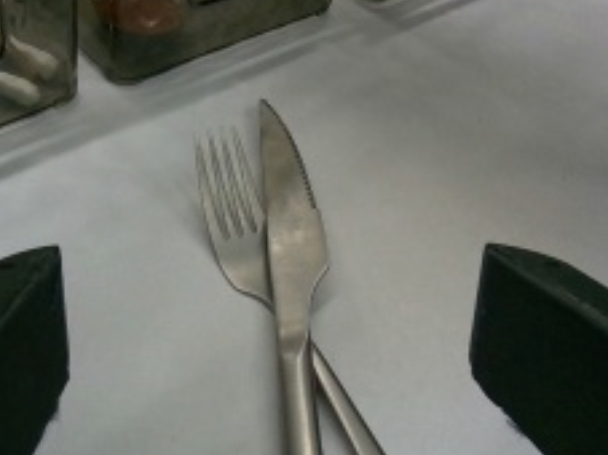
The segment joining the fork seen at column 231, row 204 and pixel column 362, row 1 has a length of eight inches.
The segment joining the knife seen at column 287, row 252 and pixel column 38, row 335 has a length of five inches.
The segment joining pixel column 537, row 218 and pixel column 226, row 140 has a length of six inches.
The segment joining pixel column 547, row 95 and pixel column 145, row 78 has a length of nine inches.
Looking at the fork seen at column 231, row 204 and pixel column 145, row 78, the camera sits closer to the fork seen at column 231, row 204.
